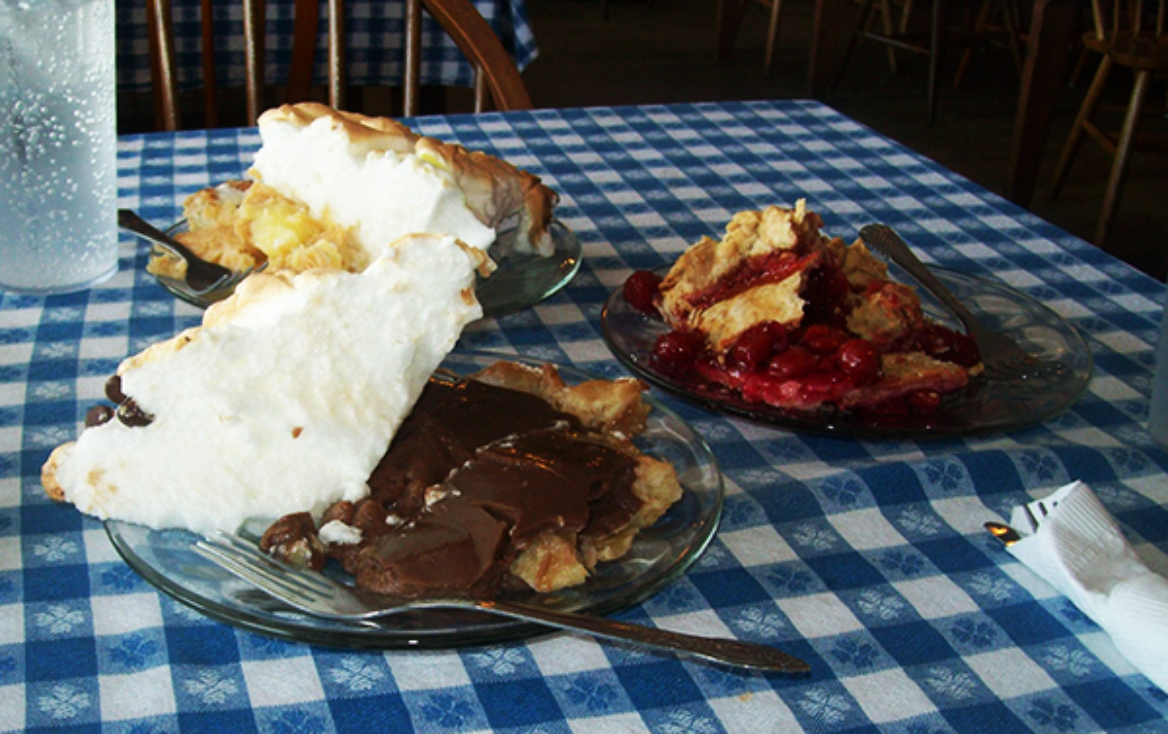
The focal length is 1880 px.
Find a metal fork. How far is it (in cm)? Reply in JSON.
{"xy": [382, 604], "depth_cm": 52.2}
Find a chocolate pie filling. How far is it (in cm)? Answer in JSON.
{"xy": [472, 493], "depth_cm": 54.9}
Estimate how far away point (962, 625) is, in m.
0.57
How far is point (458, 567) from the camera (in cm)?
52.8
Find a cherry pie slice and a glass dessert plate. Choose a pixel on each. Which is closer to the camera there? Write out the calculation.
Cherry pie slice: pixel (801, 322), depth ≈ 70.1 cm
Glass dessert plate: pixel (456, 627), depth ≈ 51.5 cm
Compare the depths: 51.5 < 70.1
Closer to the camera: glass dessert plate
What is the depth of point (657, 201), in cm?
92.6
